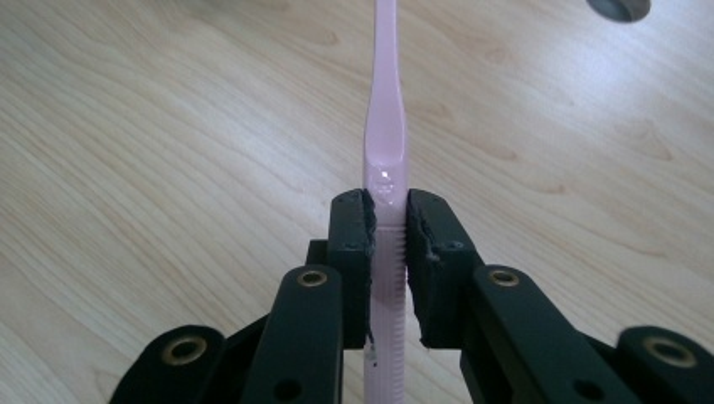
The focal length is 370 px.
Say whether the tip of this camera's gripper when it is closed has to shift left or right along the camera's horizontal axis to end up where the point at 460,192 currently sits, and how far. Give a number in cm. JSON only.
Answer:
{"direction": "right", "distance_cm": 5.1}

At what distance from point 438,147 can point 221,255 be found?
136 millimetres

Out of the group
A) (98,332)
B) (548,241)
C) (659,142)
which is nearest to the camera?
(98,332)

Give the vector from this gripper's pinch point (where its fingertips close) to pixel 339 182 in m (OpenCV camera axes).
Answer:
(-0.018, -0.017, 0.093)

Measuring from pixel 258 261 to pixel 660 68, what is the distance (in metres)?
0.29

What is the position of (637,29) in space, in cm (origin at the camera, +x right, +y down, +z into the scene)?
(20.0, -12.3, 25.9)

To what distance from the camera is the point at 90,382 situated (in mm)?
168

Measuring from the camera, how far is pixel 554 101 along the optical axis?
0.23m

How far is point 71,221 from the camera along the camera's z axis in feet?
0.62

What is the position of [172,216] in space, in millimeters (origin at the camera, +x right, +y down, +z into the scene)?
(-98, 8, 194)

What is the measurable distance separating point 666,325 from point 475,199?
0.389 feet

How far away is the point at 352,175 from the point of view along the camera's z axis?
207 mm

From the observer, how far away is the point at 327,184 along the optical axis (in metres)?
0.20

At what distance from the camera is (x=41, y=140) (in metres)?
0.20

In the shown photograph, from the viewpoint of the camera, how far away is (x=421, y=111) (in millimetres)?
224

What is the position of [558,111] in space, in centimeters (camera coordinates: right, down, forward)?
(12.8, -5.7, 23.1)

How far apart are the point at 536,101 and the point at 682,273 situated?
0.418 feet

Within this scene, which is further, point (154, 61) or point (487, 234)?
point (154, 61)

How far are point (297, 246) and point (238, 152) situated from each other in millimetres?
65

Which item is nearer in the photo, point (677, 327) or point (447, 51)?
point (677, 327)

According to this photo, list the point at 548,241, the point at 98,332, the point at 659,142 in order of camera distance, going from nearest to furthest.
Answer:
1. the point at 98,332
2. the point at 548,241
3. the point at 659,142

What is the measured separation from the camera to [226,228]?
19.4cm

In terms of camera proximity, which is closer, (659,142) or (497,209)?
(497,209)

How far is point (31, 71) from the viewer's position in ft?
0.71

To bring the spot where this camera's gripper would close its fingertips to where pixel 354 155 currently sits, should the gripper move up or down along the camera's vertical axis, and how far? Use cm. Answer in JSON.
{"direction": "up", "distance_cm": 3.3}

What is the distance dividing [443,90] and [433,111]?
0.02 meters

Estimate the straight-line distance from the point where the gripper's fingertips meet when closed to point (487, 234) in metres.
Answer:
0.11
